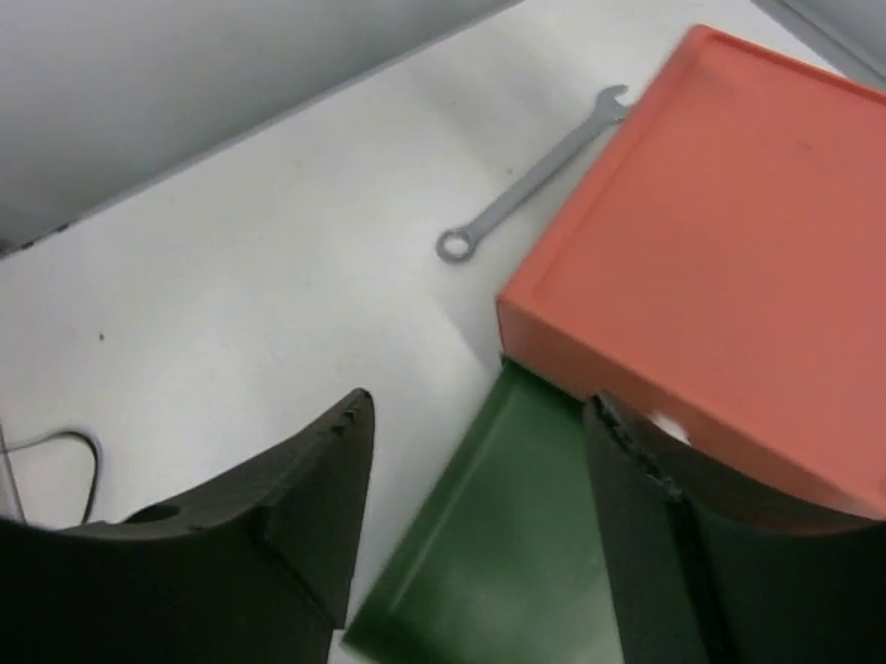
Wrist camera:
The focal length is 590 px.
> In this wrist-cam shot, is the slim silver wrench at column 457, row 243 on the left or the right side of the fingers?
left
> camera to the dark green drawer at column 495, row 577 distance pls
Answer in cm. A rough figure will do. Digits only.
34
> In the direction the fingers point, how far is the slim silver wrench ahead of the jaws in cm? A rough figure will do. Digits only.
25
